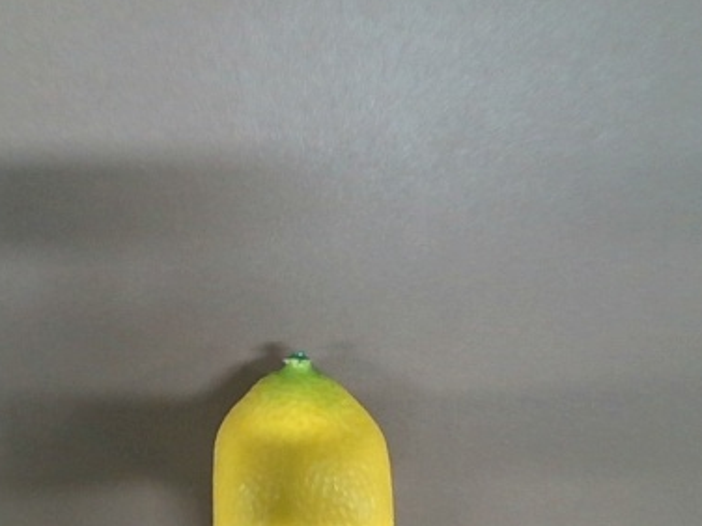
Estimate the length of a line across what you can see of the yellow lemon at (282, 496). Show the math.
True span ≈ 5.4 cm
Opposite edges: (211, 499), (392, 493)
Span in pixels = √((392 − 211)² + (499 − 493)²) = 181 px
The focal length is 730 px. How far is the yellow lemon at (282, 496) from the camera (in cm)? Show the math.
Depth = focal length × true span / span in pixels = 730 × 5.4 / 181 = 21.8 cm
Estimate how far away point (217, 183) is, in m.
0.24
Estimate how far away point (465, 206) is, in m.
0.25
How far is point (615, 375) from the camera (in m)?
0.26
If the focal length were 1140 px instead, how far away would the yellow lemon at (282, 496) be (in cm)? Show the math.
Depth = focal length × true span / span in pixels = 1140 × 5.4 / 181 = 34.0 cm
